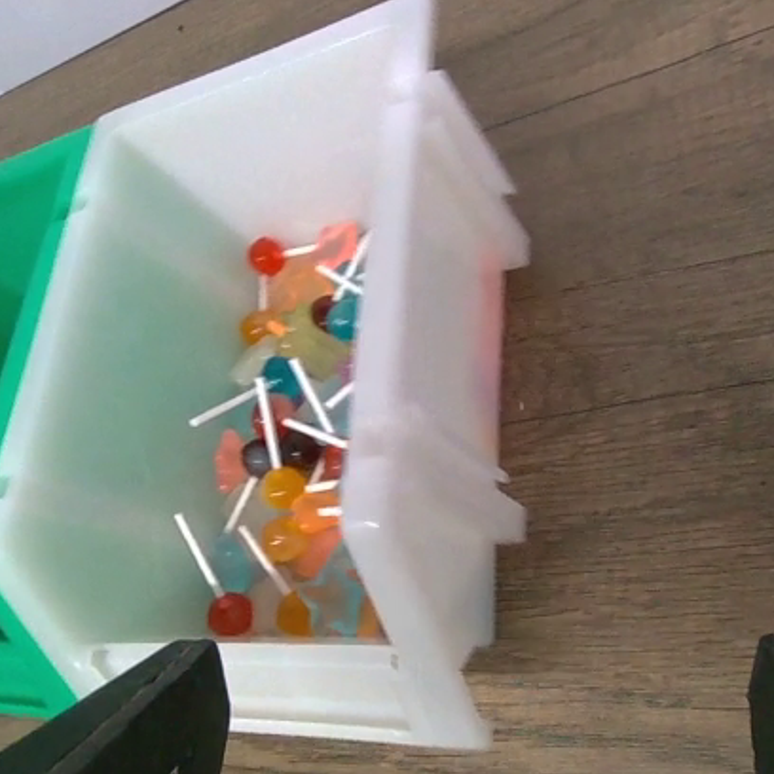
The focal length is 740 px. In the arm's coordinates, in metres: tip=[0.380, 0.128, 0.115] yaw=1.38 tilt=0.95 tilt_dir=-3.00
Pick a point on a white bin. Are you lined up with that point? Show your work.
White bin: pixel (336, 124)
Where the gripper would land if it went straight down: (660, 721)
Gap right in the image ≈ -0.067 m
Gap up in the image ≈ 0.165 m
Image right, in the arm's axes = (cos(yaw), sin(yaw)) = (cos(1.38), sin(1.38)) = (0.190, 0.982)
Image up, in the arm's axes = (-sin(yaw), cos(yaw)) = (-0.982, 0.190)
Move = gap right × image right + gap up × image up = -0.067 × (0.190, 0.982) + 0.165 × (-0.982, 0.190) = (-0.175, -0.034) m
Goal = tip + move = (0.380, 0.128) + (-0.175, -0.034) = (0.205, 0.094) m
Distance to move = √((-0.175)² + (-0.034)²) = 0.178 m
Lined up (within 0.02 m)? 0.178 ≥ 0.02, so no
